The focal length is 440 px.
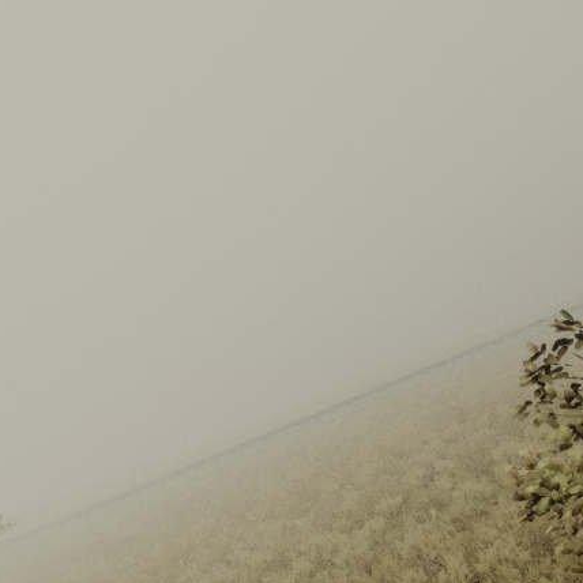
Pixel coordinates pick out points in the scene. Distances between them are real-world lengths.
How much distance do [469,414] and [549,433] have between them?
37.2ft

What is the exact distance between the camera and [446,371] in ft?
83.1

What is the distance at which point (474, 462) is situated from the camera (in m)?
8.12

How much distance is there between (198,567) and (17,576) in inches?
423

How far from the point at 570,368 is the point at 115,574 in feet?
48.0

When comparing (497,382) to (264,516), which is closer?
(264,516)

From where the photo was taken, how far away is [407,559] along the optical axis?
5.54 metres

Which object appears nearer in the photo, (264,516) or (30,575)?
(264,516)

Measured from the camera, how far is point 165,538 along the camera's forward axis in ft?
41.2

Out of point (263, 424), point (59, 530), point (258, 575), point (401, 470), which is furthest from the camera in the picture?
point (263, 424)

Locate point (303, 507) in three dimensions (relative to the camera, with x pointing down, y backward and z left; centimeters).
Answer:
(531, -995, -30)

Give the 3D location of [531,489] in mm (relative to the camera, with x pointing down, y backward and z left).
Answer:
(1193, -2361, -1434)

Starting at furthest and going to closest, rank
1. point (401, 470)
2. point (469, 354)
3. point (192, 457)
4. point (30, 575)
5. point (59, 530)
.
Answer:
point (192, 457) > point (469, 354) > point (59, 530) > point (30, 575) > point (401, 470)

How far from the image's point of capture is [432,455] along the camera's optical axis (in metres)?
9.21

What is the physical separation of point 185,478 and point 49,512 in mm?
24873

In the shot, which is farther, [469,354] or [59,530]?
[469,354]

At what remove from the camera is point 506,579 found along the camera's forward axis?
443cm

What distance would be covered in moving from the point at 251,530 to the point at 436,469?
4.74 meters
